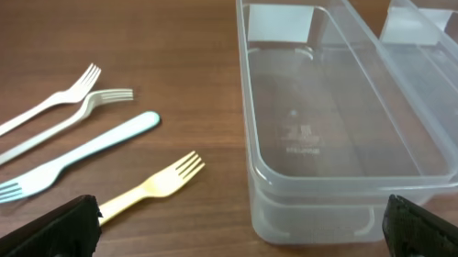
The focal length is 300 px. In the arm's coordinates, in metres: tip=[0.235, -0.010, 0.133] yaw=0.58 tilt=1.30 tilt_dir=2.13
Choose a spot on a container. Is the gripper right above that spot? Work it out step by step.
Container: pixel (347, 148)
Spot straight below the gripper: below the image
Offset right in the image ≈ 0.118 m
Offset up in the image ≈ 0.155 m
Image right, in the arm's axes = (cos(yaw), sin(yaw)) = (cos(0.58), sin(0.58)) = (0.836, 0.548)
Image up, in the arm's axes = (-sin(yaw), cos(yaw)) = (-0.548, 0.836)
Move = offset right × image right + offset up × image up = 0.118 × (0.836, 0.548) + 0.155 × (-0.548, 0.836) = (0.014, 0.194) m
New position = tip + move = (0.235, -0.010) + (0.014, 0.194) = (0.249, 0.184) m
Length of the move = √(0.014² + 0.194²) = 0.195 m
Lined up (within 0.02 m)? 0.195 ≥ 0.02, so no
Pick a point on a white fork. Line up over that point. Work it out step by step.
White fork: pixel (72, 95)
Spot straight below the gripper: below the image
Offset right in the image ≈ -0.189 m
Offset up in the image ≈ 0.212 m
Image right, in the arm's axes = (cos(yaw), sin(yaw)) = (cos(0.58), sin(0.58)) = (0.836, 0.548)
Image up, in the arm's axes = (-sin(yaw), cos(yaw)) = (-0.548, 0.836)
Move = offset right × image right + offset up × image up = -0.189 × (0.836, 0.548) + 0.212 × (-0.548, 0.836) = (-0.274, 0.074) m
New position = tip + move = (0.235, -0.010) + (-0.274, 0.074) = (-0.039, 0.064) m
Length of the move = √((-0.274)² + 0.074²) = 0.284 m
Lined up before the move (within 0.02 m)? 0.284 ≥ 0.02, so no
